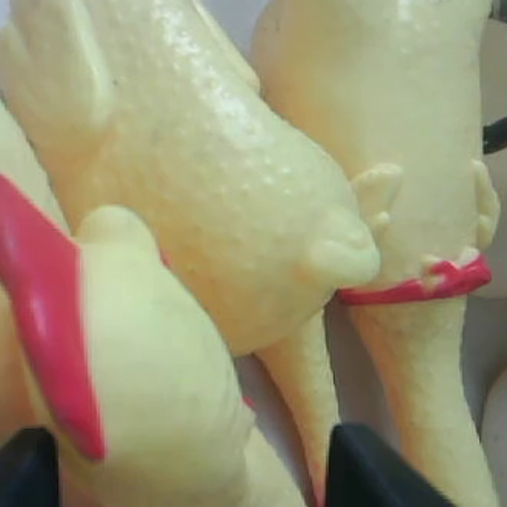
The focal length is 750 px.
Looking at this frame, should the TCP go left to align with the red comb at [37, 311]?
Yes
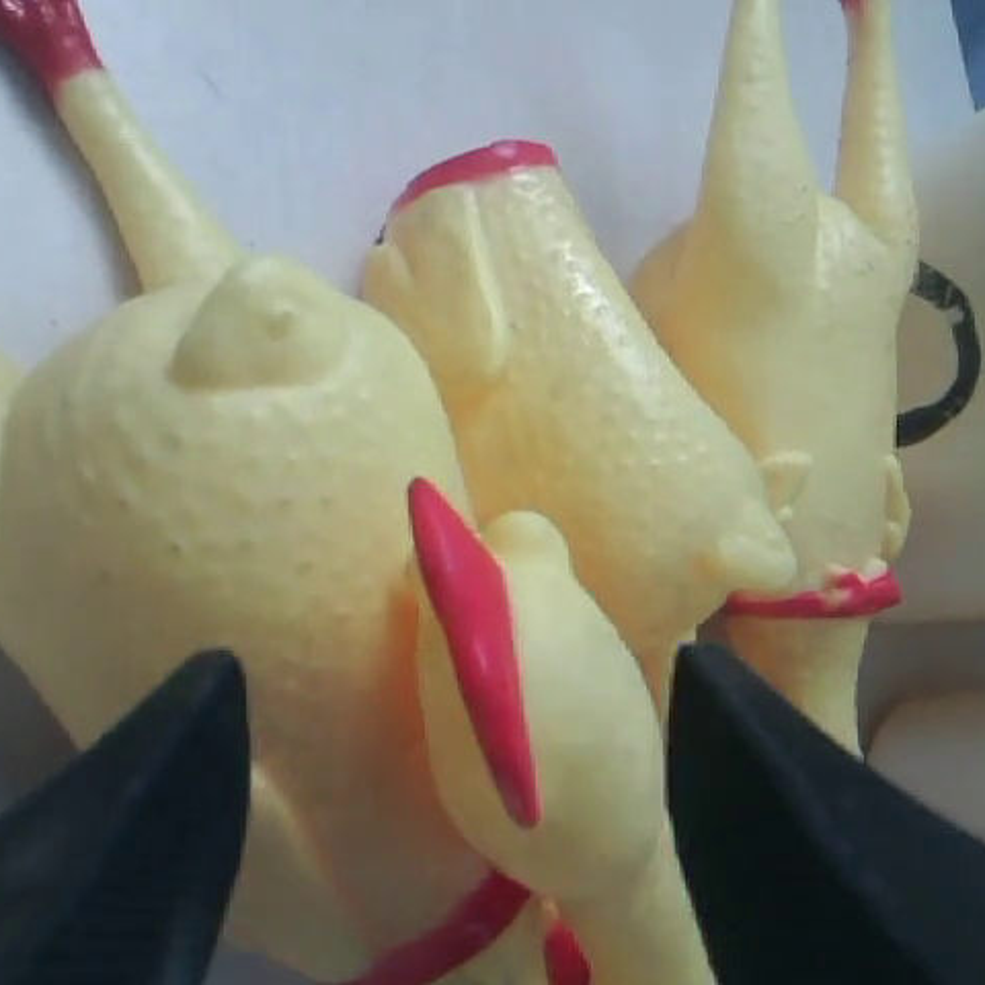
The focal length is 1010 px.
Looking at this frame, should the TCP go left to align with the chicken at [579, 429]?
No
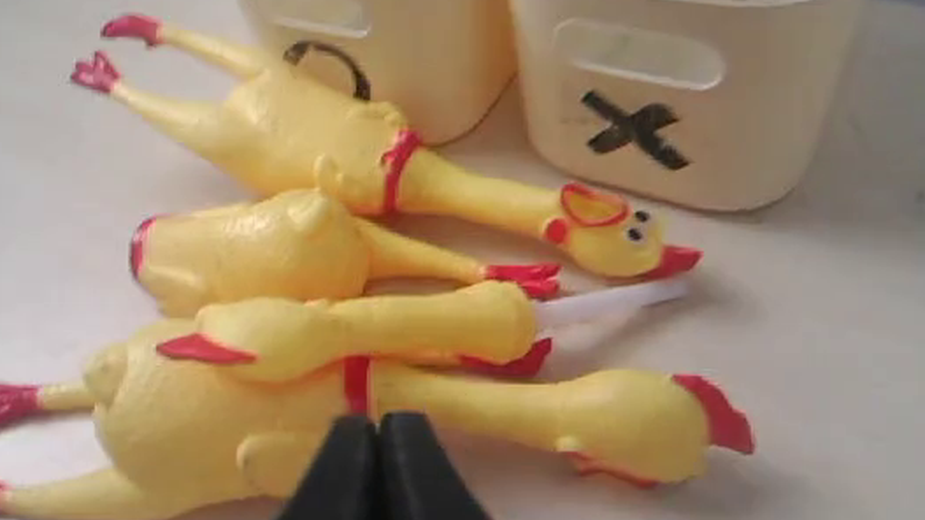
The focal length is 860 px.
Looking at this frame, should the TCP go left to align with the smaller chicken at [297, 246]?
Yes
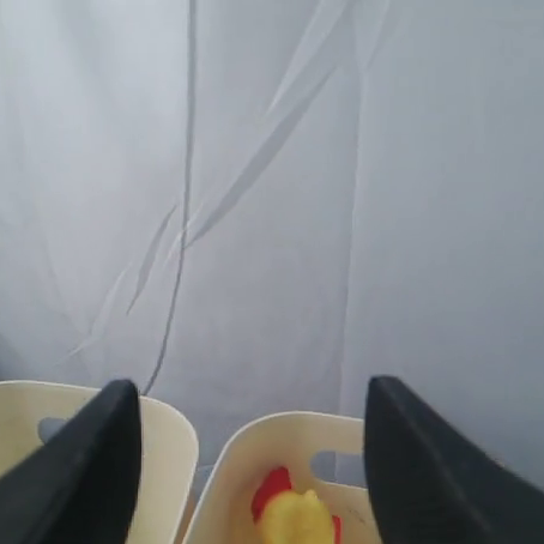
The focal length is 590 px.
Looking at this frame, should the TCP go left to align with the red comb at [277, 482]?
No
